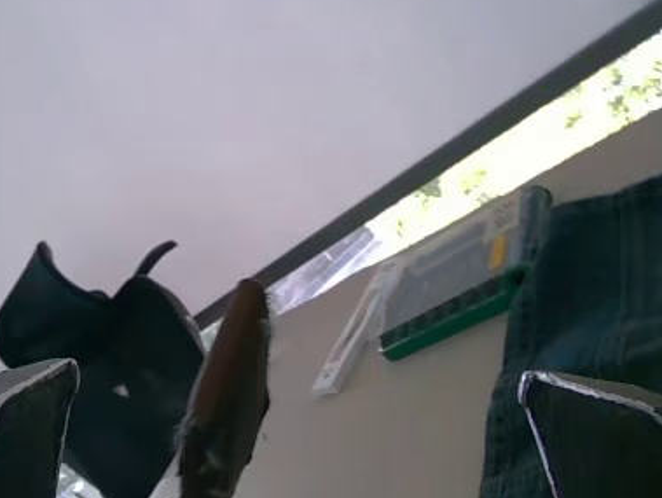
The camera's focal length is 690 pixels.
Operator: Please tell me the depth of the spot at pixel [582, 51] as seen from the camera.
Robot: 78.3 cm.
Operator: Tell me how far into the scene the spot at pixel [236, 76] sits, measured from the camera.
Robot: 94.3 cm.
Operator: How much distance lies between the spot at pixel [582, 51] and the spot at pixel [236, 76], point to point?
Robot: 42.9 cm.
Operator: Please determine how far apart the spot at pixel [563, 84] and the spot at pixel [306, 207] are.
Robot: 38.6 cm.
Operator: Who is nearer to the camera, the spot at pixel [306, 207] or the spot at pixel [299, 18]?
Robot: The spot at pixel [299, 18].
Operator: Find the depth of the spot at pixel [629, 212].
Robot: 47.0 cm.
